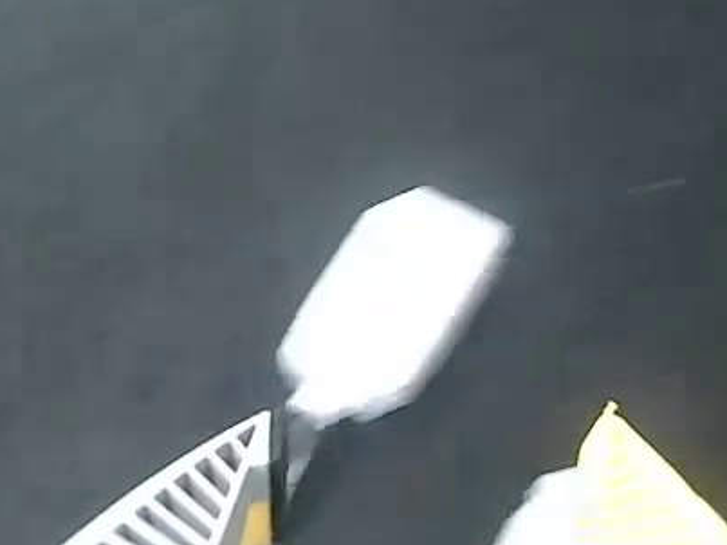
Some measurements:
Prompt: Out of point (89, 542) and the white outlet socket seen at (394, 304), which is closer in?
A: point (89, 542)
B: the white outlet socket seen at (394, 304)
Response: A: point (89, 542)

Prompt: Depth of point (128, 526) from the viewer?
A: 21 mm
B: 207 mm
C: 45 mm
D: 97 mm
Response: D: 97 mm

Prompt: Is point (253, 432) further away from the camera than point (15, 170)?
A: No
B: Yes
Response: A: No

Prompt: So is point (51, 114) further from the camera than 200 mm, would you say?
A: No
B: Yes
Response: B: Yes

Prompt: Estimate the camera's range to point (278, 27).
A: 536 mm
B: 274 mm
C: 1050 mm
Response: B: 274 mm

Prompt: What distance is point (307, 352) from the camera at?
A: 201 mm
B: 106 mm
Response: A: 201 mm

